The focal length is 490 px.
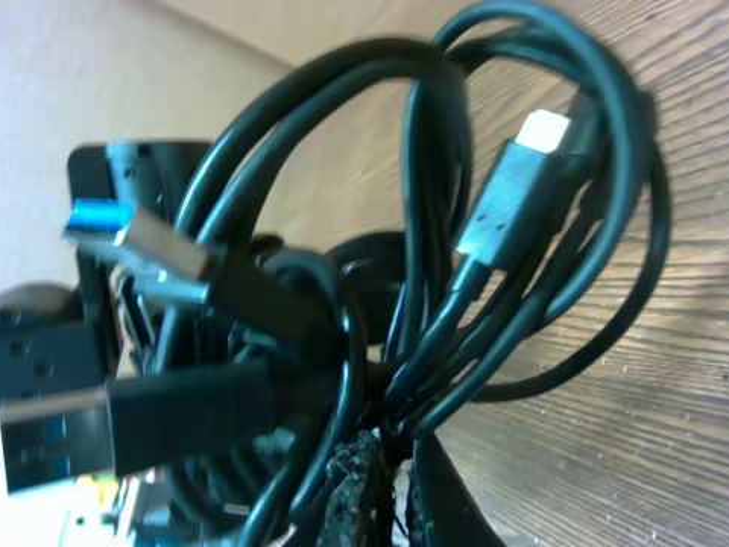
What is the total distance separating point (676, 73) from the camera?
9.17 inches

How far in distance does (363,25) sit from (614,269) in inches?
24.95

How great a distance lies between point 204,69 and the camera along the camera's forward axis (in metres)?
0.900

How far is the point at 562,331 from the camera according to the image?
0.263 meters

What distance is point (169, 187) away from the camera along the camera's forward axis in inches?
9.56

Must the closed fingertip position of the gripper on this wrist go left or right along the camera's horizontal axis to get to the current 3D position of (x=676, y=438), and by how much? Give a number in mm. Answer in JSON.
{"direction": "right", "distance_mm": 122}

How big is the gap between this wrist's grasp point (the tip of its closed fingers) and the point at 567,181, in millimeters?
62

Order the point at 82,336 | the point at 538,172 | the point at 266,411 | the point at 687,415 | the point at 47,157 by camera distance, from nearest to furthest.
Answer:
the point at 538,172 → the point at 266,411 → the point at 687,415 → the point at 82,336 → the point at 47,157

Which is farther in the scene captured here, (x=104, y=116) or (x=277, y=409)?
(x=104, y=116)

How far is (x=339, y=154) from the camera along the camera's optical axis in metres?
0.697

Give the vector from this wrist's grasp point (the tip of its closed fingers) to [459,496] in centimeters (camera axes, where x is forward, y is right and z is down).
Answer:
(-2.9, 0.5, -0.4)

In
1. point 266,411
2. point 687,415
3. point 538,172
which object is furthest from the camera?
point 687,415

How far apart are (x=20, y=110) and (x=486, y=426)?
2.749ft

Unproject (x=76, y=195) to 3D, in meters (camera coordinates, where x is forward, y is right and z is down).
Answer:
(0.243, -0.135, -0.037)

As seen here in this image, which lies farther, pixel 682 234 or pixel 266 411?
pixel 682 234

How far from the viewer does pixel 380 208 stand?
1.723 ft

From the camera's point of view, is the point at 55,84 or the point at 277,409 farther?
the point at 55,84

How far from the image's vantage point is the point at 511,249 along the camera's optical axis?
98 millimetres

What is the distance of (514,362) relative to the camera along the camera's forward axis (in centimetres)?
29.0

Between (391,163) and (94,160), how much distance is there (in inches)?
13.09

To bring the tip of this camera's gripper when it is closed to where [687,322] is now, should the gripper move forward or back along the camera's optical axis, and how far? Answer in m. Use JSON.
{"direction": "forward", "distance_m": 0.106}

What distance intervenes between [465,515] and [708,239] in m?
0.201

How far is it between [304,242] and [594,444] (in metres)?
0.569

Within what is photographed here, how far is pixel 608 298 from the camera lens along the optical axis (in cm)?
24.0

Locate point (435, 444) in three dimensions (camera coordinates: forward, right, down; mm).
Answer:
(83, 12, 29)

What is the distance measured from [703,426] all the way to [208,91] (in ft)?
2.998

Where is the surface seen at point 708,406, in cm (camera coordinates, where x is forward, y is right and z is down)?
(18.6, 13.8, 5.3)
